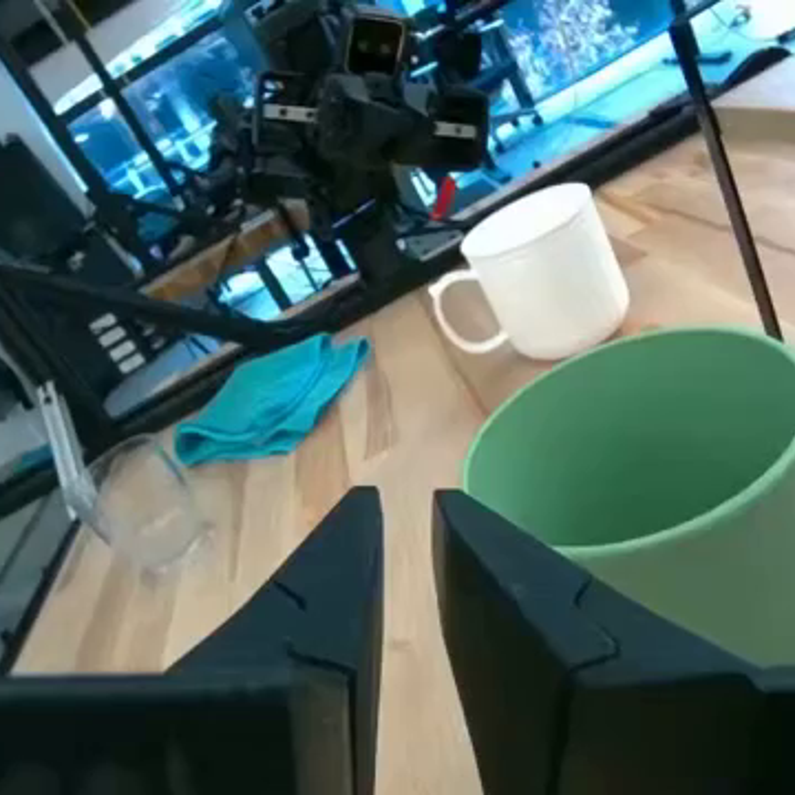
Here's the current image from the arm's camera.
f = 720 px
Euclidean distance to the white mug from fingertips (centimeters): 34.6
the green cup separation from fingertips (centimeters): 12.9
